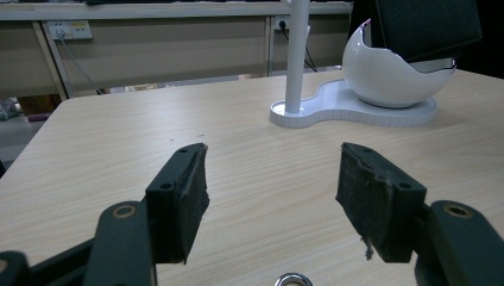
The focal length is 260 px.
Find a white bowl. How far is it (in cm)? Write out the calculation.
Pixel: (392, 84)
Opposite edges: (344, 51), (437, 92)
Apparent span = sqrt((437 - 344)^2 + (92 - 51)^2) = 102 px
True span: about 12.5 cm
Depth = focal length * true span / apparent span = 260 * 12.5 / 102 = 31.9 cm
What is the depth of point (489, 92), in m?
0.450
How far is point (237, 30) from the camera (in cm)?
157.0
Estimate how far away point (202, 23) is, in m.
1.482
